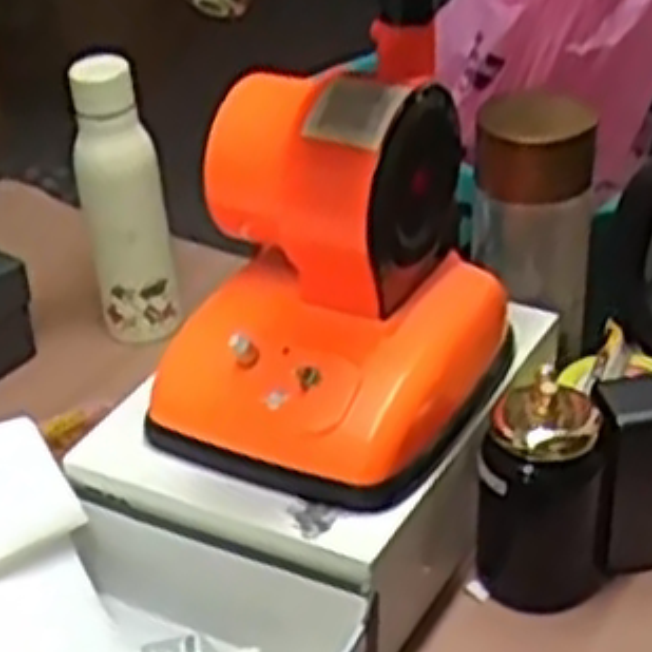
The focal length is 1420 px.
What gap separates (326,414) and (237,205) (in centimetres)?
15.0

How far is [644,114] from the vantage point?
3.934 ft

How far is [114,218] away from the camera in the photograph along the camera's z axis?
1.15m

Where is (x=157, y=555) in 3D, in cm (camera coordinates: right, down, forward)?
(-10.7, 14.6, 88.9)

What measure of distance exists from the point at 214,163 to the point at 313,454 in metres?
0.19

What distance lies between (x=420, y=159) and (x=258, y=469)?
0.696 feet

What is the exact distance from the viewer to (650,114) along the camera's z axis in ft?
4.05

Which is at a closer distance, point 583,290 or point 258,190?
point 258,190

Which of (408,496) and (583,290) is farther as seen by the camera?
(583,290)

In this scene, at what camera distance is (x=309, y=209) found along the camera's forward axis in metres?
0.86

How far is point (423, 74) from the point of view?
88.0 centimetres

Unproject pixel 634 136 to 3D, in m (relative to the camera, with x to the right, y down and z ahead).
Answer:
(0.261, -0.159, 1.238)

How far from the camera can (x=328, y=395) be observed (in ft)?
2.80

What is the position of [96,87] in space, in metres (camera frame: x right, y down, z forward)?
(-0.174, -0.179, 1.092)

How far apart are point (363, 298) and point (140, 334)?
0.38 m

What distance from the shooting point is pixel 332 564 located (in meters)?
0.82

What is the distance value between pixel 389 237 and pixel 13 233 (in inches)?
23.61

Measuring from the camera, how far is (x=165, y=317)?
1.19 metres

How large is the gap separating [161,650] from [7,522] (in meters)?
0.13

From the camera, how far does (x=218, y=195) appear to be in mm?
908
